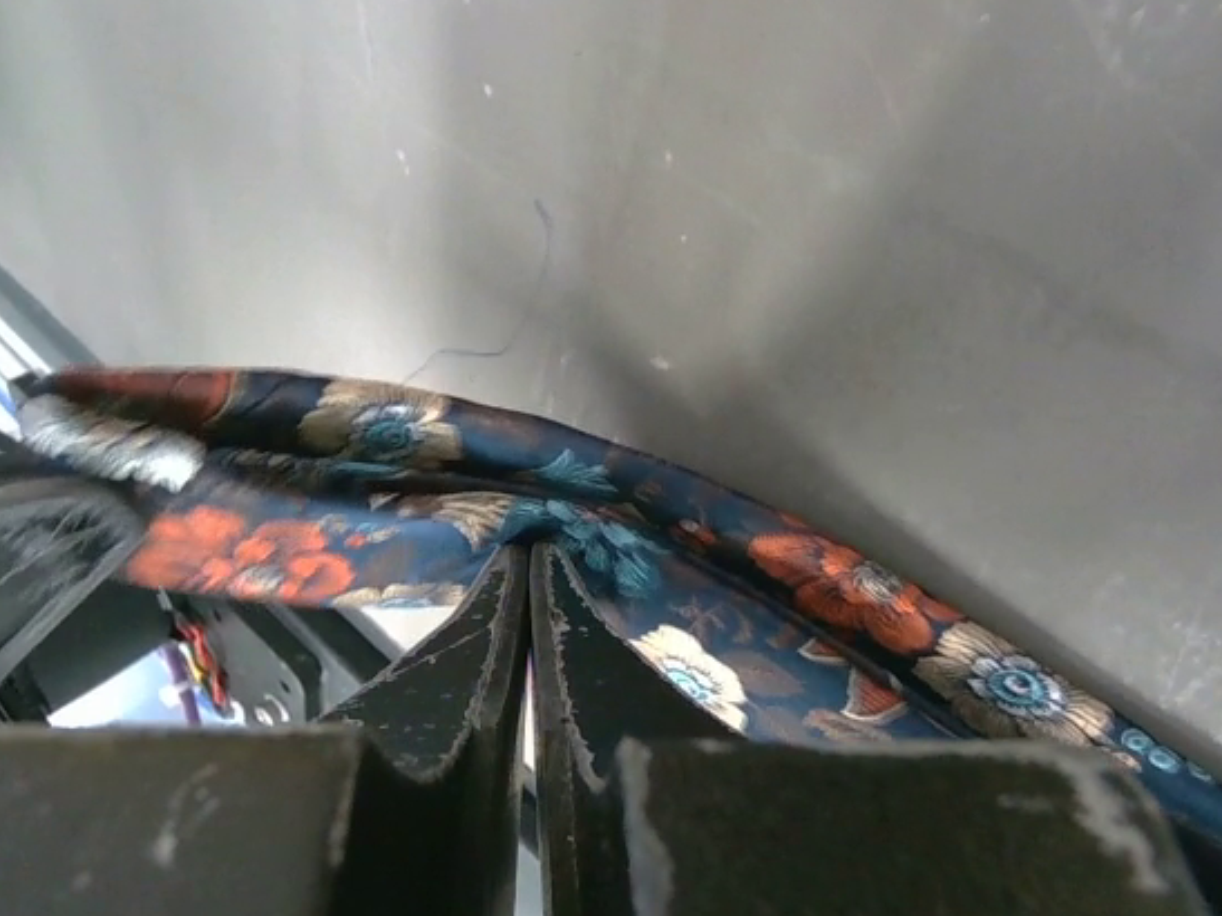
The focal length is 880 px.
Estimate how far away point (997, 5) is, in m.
0.089
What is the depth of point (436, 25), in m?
0.139
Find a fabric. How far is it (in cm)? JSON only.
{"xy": [291, 488], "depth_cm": 13.5}
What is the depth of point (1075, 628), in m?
0.114
